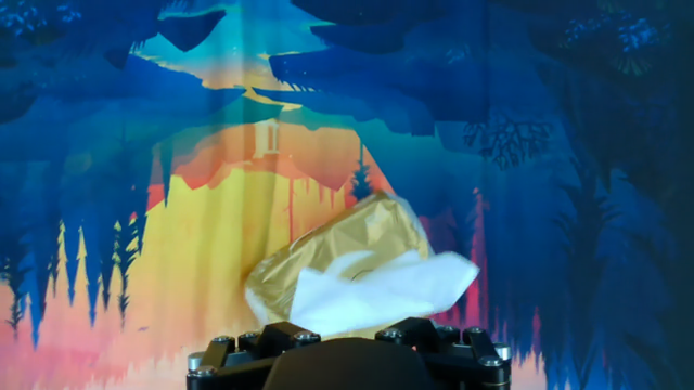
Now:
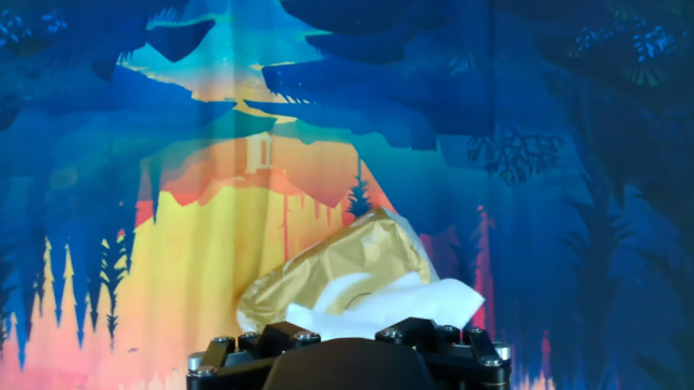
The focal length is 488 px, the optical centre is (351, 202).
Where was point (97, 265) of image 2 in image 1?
[109, 247]
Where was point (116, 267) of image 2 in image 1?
[128, 248]
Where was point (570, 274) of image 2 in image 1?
[561, 253]
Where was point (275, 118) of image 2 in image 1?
[282, 105]
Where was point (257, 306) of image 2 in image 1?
[264, 284]
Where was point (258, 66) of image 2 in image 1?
[265, 55]
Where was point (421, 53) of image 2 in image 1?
[419, 44]
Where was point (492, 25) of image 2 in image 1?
[487, 18]
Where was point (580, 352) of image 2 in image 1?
[571, 327]
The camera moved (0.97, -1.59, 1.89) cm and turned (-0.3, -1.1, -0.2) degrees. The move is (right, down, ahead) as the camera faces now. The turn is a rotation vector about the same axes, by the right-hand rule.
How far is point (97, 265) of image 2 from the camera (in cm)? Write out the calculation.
Same point in image 1: (109, 247)
Lens distortion: small
Without the rotation = (109, 247) rotated by (0.3, 1.1, 0.2) degrees = (121, 243)
Shift in x = 121 - 97 = 24 px
Pixels from centre = 121 - 351 = -230 px
Depth = (focal length × move right - pixels from centre × move ahead) / shift = (488 × 0.97 - (-230) × 1.89) / 24 = (473.36 - (-434.7)) / 24 = 908.06 / 24 = 37.8 cm
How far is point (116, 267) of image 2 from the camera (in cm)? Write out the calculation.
Same point in image 1: (128, 248)
Lens distortion: small
Without the rotation = (128, 248) rotated by (0.3, 1.1, 0.2) degrees = (139, 244)
Shift in x = 139 - 116 = 23 px
Pixels from centre = 139 - 351 = -212 px
Depth = (focal length × move right - pixels from centre × move ahead) / shift = (488 × 0.97 - (-212) × 1.89) / 23 = (473.36 - (-400.68)) / 23 = 874.04 / 23 = 38.0 cm
